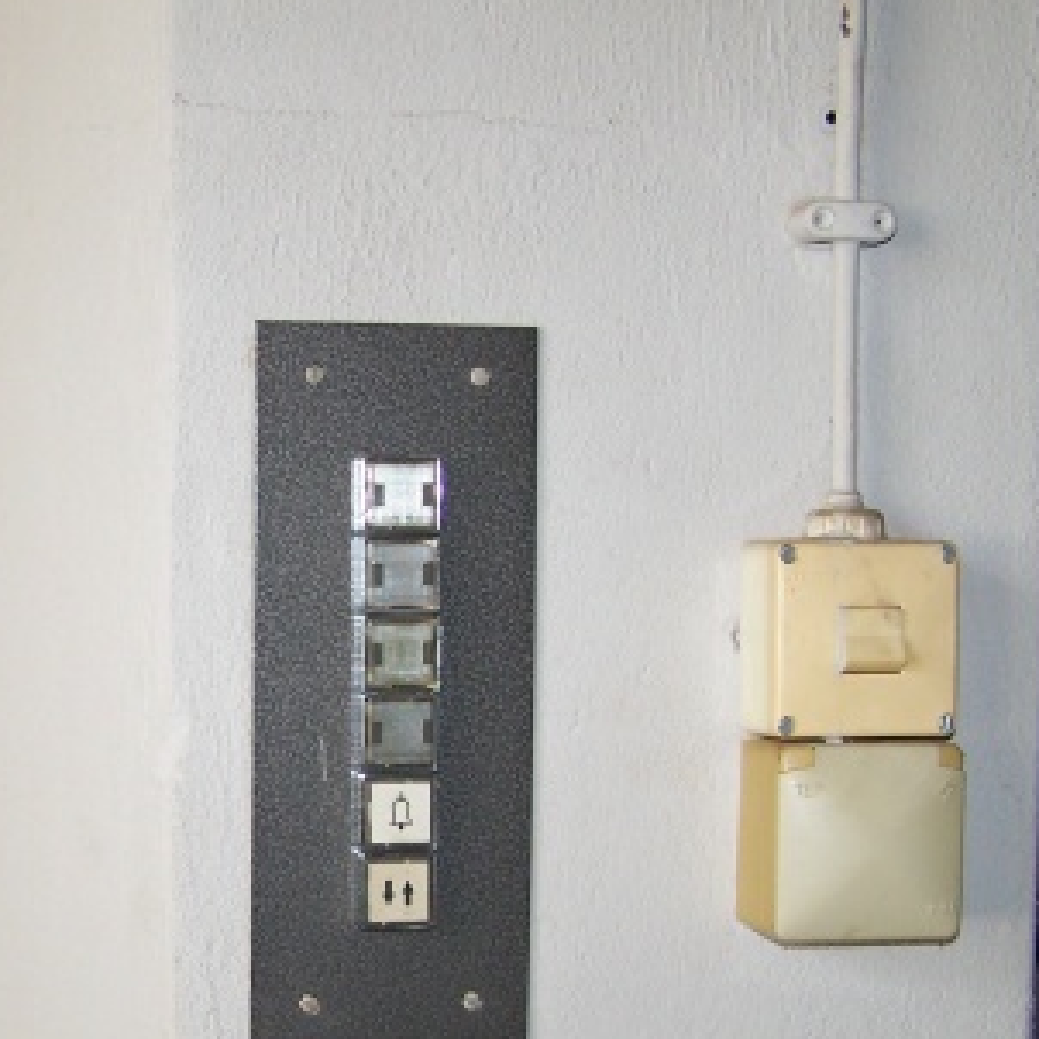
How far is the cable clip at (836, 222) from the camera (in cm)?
82.9
